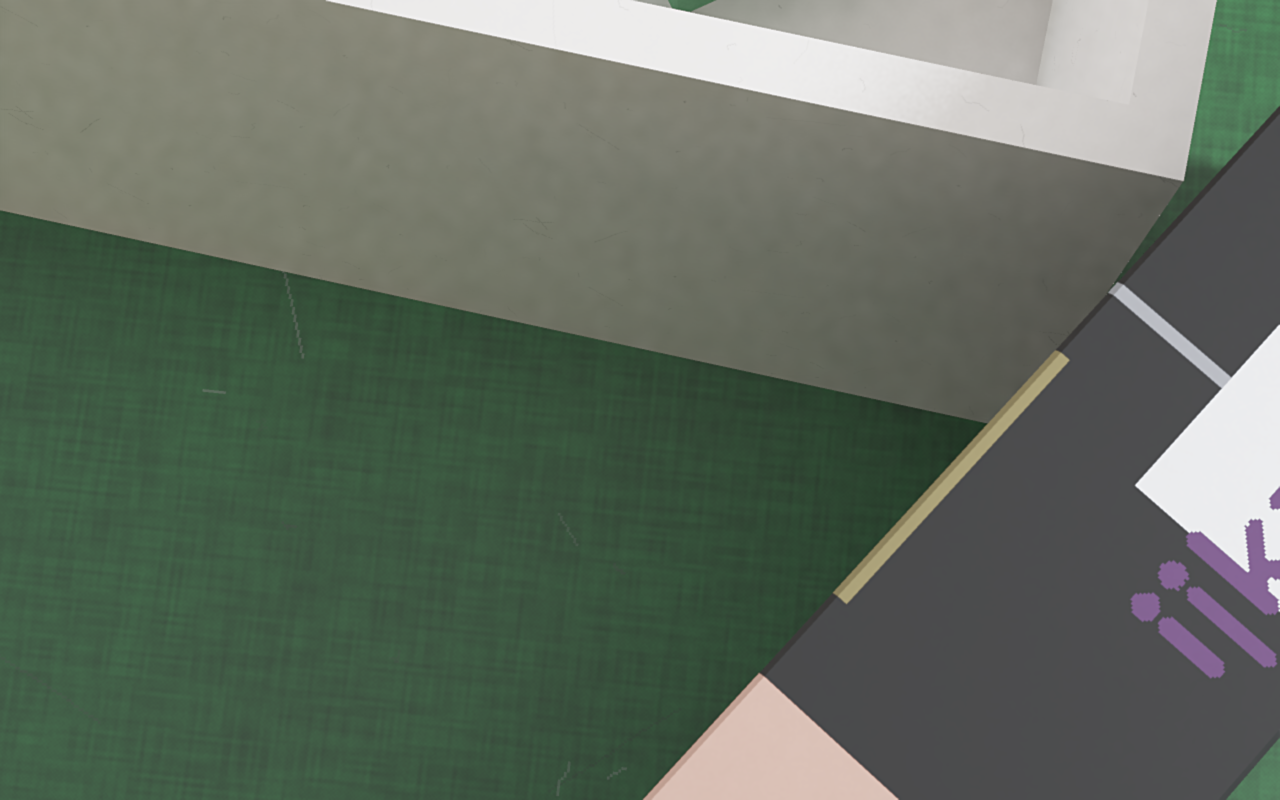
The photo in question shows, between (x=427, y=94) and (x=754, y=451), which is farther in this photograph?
(x=754, y=451)

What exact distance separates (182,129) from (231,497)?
4.01 inches

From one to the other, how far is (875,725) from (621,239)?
16.1 centimetres

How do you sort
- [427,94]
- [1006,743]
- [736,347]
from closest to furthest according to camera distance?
1. [1006,743]
2. [427,94]
3. [736,347]

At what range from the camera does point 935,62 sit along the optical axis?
551 mm

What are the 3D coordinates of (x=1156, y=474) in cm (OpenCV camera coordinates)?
(6.7, 1.0, 33.0)

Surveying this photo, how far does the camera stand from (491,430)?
1.759ft

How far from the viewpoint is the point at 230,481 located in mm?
534

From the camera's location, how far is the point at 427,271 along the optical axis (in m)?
0.517

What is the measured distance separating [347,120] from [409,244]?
0.071 meters

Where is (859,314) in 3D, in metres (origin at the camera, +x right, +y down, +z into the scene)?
(0.041, -0.016, 0.477)

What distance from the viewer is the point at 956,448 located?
1.756 ft

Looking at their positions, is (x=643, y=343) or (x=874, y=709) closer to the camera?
(x=874, y=709)

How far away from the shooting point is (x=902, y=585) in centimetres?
32.7

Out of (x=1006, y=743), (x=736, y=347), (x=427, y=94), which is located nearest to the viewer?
(x=1006, y=743)

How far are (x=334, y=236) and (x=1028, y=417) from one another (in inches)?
8.27

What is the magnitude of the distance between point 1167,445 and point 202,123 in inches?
7.74

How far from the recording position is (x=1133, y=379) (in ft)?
1.092

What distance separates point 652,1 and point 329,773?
7.03 inches

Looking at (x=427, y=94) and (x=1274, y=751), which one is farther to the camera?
(x=1274, y=751)

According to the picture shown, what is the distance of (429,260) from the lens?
0.508 m

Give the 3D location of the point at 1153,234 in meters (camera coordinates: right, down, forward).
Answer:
(0.110, -0.035, 0.546)

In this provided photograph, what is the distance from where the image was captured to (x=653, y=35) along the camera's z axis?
14.78 inches
